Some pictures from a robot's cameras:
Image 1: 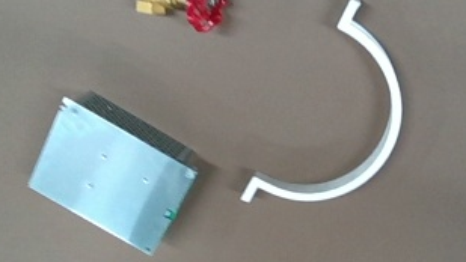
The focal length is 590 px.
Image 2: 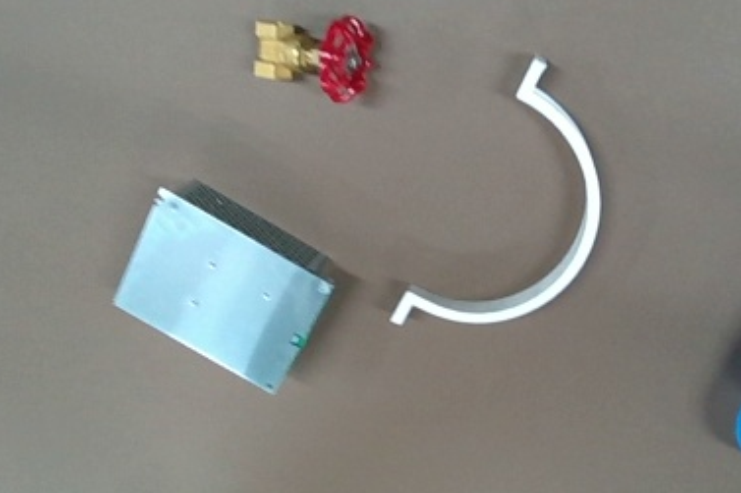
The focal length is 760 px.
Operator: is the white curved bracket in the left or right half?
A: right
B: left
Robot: A
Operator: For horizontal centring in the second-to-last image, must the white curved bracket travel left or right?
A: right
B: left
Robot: B
